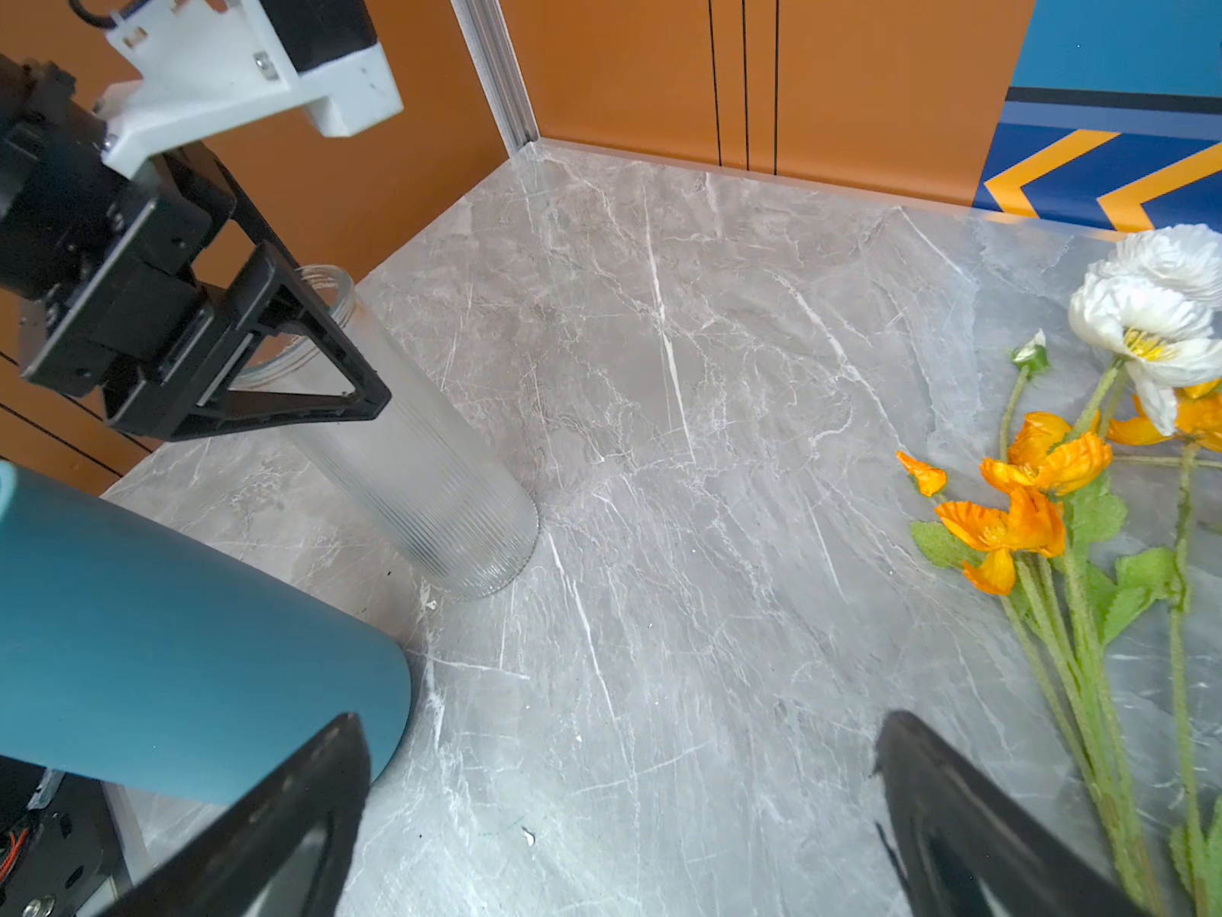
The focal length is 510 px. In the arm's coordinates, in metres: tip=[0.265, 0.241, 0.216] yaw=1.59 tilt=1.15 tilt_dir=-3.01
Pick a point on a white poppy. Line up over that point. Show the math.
White poppy: at (1132, 316)
Going straight down, the gripper lands at: (715, 821)
Error right in the image ≈ 0.238 m
Error up in the image ≈ 0.184 m
Image right, in the arm's axes = (cos(yaw), sin(yaw)) = (cos(1.59), sin(1.59)) = (-0.019, 1.000)
Image up, in the arm's axes = (-sin(yaw), cos(yaw)) = (-1.000, -0.019)
Move = error right × image right + error up × image up = 0.238 × (-0.019, 1.000) + 0.184 × (-1.000, -0.019) = (-0.189, 0.235) m
Target = tip + move = (0.265, 0.241) + (-0.189, 0.235) = (0.076, 0.476) m
Length of the move = √((-0.189)² + 0.235²) = 0.302 m
Lined up before the move (within 0.02 m)? 0.302 ≥ 0.02, so no
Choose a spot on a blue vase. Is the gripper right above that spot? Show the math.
Blue vase: at (114, 654)
Going straight down, the gripper lands at: (715, 821)
Error right in the image ≈ -0.191 m
Error up in the image ≈ 0.040 m
Image right, in the arm's axes = (cos(yaw), sin(yaw)) = (cos(1.59), sin(1.59)) = (-0.019, 1.000)
Image up, in the arm's axes = (-sin(yaw), cos(yaw)) = (-1.000, -0.019)
Move = error right × image right + error up × image up = -0.191 × (-0.019, 1.000) + 0.040 × (-1.000, -0.019) = (-0.036, -0.192) m
Target = tip + move = (0.265, 0.241) + (-0.036, -0.192) = (0.229, 0.049) m
Length of the move = √((-0.036)² + (-0.192)²) = 0.195 m
Lined up (within 0.02 m)? 0.195 ≥ 0.02, so no
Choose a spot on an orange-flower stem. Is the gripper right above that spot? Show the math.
Orange-flower stem: at (1152, 460)
Going straight down, the gripper lands at: (715, 821)
Error right in the image ≈ 0.271 m
Error up in the image ≈ 0.155 m
Image right, in the arm's axes = (cos(yaw), sin(yaw)) = (cos(1.59), sin(1.59)) = (-0.019, 1.000)
Image up, in the arm's axes = (-sin(yaw), cos(yaw)) = (-1.000, -0.019)
Move = error right × image right + error up × image up = 0.271 × (-0.019, 1.000) + 0.155 × (-1.000, -0.019) = (-0.160, 0.268) m
Target = tip + move = (0.265, 0.241) + (-0.160, 0.268) = (0.105, 0.509) m
Length of the move = √((-0.160)² + 0.268²) = 0.312 m
Lined up (within 0.02 m)? 0.312 ≥ 0.02, so no
